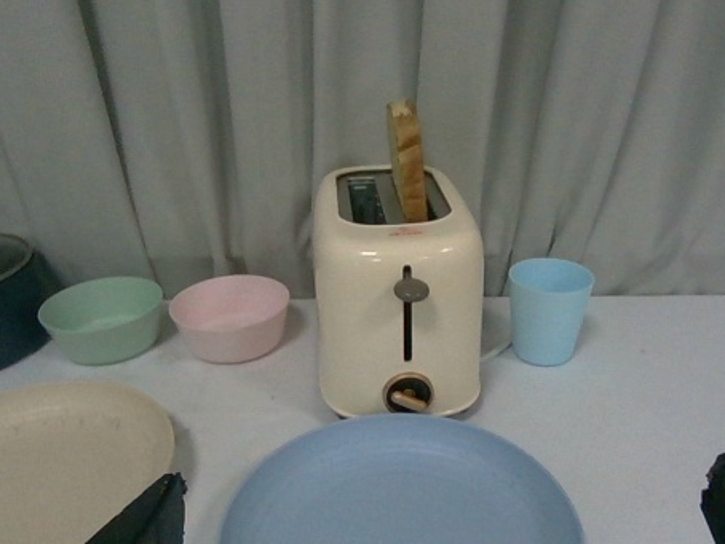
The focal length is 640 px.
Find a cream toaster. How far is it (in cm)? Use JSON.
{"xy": [400, 283], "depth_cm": 44.4}
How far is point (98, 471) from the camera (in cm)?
48.2
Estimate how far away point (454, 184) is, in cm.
62.7
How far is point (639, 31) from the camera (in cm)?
54.5
